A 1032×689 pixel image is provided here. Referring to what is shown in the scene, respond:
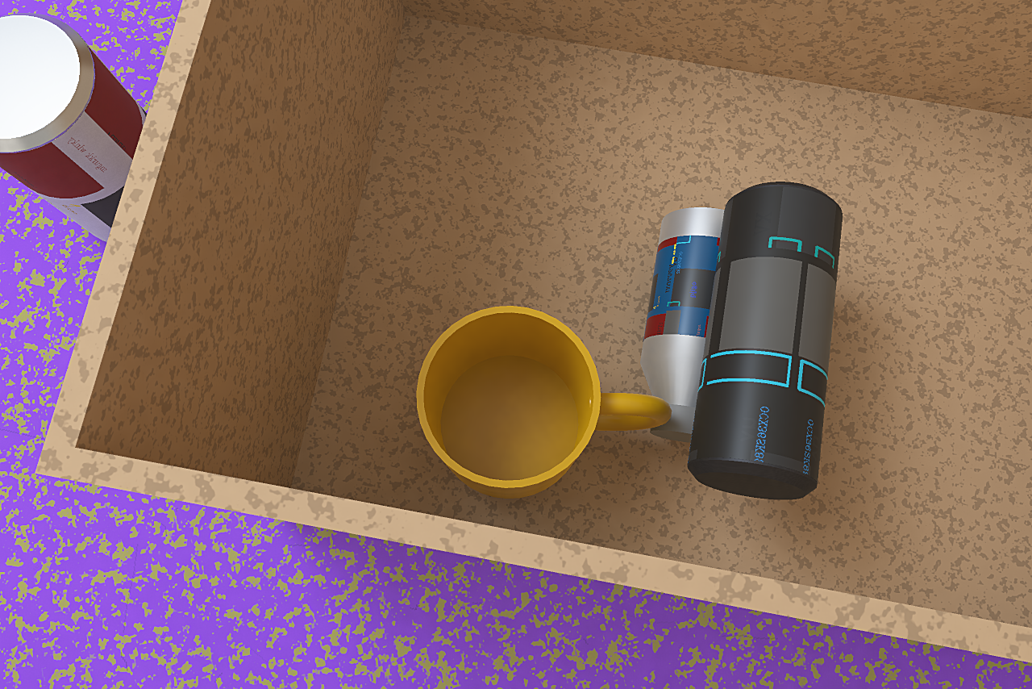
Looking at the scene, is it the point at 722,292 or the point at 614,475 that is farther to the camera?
the point at 614,475

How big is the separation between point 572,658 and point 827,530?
14.5cm

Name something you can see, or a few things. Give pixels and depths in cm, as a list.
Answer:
- mug [518, 401]: 43.9 cm

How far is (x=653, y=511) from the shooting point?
430 millimetres

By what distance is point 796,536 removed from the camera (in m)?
0.43

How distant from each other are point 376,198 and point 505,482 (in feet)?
0.66

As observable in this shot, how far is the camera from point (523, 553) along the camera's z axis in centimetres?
21.4

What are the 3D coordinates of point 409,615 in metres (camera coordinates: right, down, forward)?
(-0.054, 0.136, 0.421)

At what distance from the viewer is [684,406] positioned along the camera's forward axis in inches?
15.84

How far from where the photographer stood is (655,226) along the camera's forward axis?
0.47 metres

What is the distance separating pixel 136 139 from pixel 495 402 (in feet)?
0.71

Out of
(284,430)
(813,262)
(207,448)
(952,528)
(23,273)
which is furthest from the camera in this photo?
(23,273)

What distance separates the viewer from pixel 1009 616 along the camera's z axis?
0.42 m

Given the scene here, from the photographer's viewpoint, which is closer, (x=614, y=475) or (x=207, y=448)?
(x=207, y=448)

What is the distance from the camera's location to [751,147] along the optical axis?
1.563 ft

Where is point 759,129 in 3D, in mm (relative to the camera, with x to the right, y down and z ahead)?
(140, -123, 479)

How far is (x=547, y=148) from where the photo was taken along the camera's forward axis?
1.561 ft

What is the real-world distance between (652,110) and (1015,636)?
13.59 inches
